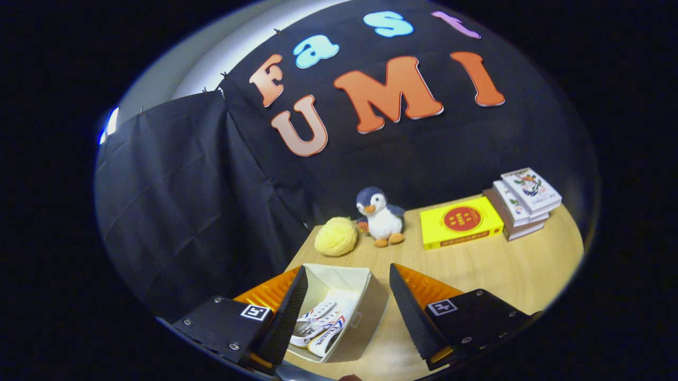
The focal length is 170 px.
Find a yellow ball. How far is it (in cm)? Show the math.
Location: (336, 236)
Edge pixels: (315, 237), (357, 237)
Size in the image = 357 - 315 = 42 px
Physical size ~ 14.9 cm
Depth = focal length * physical size / size in the image = 170 * 14.9 / 42 = 60.3 cm
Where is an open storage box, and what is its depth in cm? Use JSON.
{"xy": [360, 301], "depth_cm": 24.5}
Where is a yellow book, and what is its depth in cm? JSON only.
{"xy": [460, 222], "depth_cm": 44.5}
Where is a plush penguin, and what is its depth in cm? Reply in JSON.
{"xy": [381, 217], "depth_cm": 54.2}
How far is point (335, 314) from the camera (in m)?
0.35
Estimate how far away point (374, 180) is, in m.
0.77
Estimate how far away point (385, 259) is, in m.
0.51
